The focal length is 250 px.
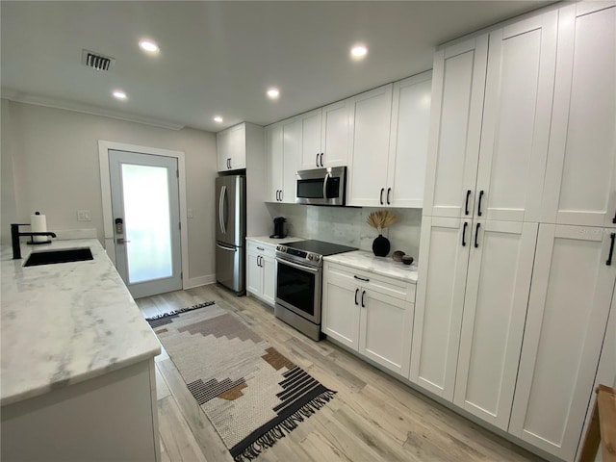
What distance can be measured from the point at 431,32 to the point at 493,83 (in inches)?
19.6

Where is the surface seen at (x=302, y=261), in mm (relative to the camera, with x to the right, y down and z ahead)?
(-57, 324, 2723)

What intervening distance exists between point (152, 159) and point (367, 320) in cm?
350

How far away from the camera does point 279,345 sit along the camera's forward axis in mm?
2600

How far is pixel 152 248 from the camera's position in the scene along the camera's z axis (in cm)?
371

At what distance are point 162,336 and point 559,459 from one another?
3235 millimetres

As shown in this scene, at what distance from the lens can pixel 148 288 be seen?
3.72 metres

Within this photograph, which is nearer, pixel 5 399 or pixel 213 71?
pixel 5 399

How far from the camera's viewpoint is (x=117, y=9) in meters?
1.43

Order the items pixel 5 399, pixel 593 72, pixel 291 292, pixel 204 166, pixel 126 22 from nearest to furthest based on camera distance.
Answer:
1. pixel 5 399
2. pixel 593 72
3. pixel 126 22
4. pixel 291 292
5. pixel 204 166

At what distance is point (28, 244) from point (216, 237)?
211 centimetres

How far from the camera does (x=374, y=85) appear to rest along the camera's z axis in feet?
7.58

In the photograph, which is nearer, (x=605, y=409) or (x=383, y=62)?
(x=605, y=409)

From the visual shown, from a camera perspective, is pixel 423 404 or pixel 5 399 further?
pixel 423 404

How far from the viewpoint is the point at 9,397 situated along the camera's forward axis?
620 mm

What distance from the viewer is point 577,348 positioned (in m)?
1.32

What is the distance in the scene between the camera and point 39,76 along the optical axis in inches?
88.5

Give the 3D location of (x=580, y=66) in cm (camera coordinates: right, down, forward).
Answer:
(135, -81, 126)

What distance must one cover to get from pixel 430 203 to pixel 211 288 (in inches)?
140

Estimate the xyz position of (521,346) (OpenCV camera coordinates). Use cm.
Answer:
(124, 67, 148)

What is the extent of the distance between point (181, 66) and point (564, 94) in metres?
2.53

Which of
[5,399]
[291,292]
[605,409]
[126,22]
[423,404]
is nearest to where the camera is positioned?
[5,399]

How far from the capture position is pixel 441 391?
1.81 m
